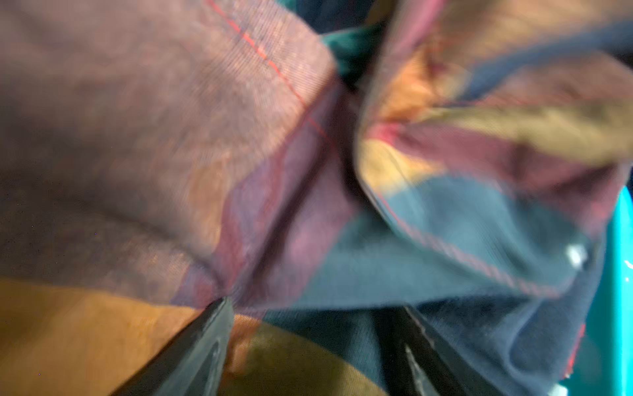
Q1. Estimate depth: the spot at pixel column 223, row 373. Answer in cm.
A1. ~8.8 cm

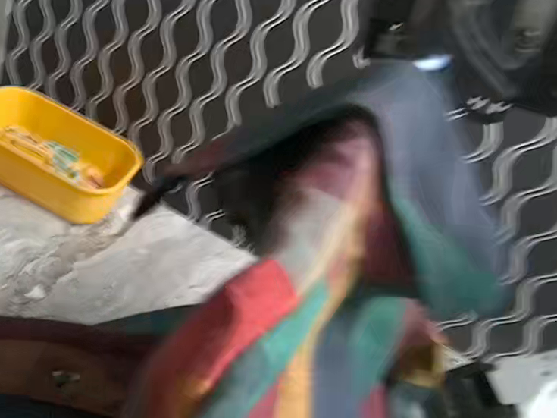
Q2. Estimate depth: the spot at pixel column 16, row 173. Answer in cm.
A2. ~61.3 cm

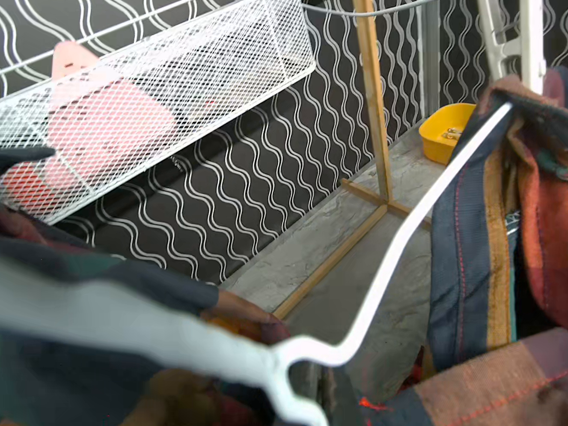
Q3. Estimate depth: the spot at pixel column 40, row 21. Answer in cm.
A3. ~35.6 cm

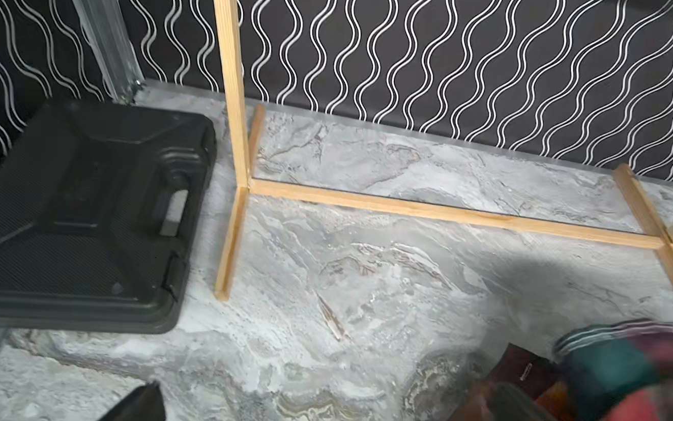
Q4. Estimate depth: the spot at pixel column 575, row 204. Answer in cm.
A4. ~52.8 cm

